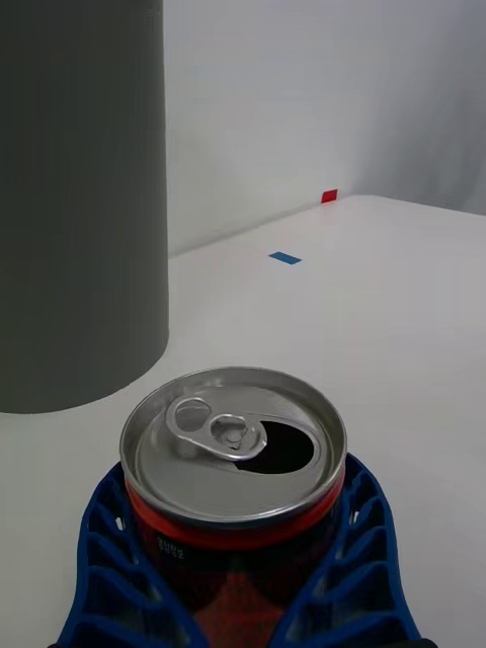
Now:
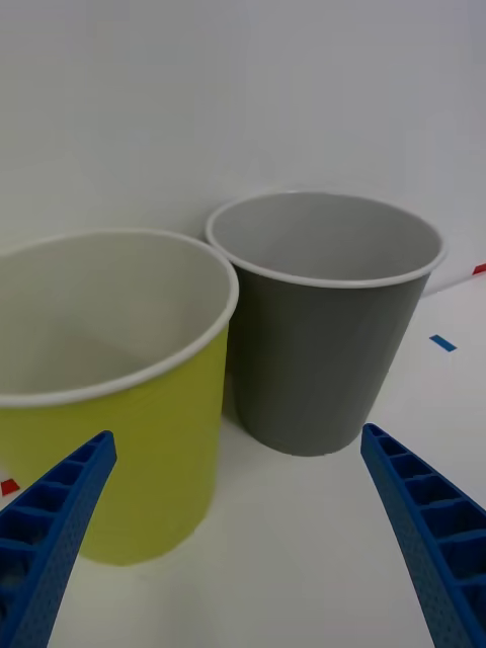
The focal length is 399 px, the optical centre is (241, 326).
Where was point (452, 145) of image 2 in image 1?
[245, 5]
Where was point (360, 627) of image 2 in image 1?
out of view
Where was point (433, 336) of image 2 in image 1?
[274, 253]
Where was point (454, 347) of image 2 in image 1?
[297, 260]
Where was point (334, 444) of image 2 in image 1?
[96, 381]
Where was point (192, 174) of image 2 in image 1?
out of view
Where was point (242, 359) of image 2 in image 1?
out of view
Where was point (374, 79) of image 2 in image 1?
out of view
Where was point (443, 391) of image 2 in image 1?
[282, 301]
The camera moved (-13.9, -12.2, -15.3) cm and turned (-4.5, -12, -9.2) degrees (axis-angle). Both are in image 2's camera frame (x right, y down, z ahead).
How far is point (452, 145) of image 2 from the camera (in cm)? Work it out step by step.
In image 1: (245, 5)
Lens distortion: small
Corrected for the turn = (245, 5) rotated by (4.5, 12, 9.2) degrees = (394, -52)
Shift in y = -52 - 145 = -197 px
Pixels from centre = -52 - 326 = -378 px
Depth = (focal length · move down - pixels from centre · move ahead) / shift = (399 · (-12.2) - (-378) · (-15.3)) / (-197) = (-4867.8 - 5783.4) / (-197) = -10651.2 / (-197) = 54.1 cm
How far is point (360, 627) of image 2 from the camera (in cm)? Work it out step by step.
In image 1: out of view, so can't triangulate
Depth ≈ 30.0 cm
